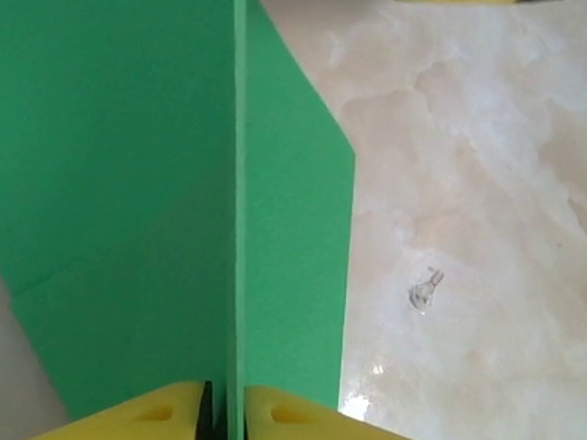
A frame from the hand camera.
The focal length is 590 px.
I want to touch the thin bright green paper sheet @ 147,162. How should I move, in my own frame (m)?
left by 0.017, then up by 0.020, then forward by 0.054
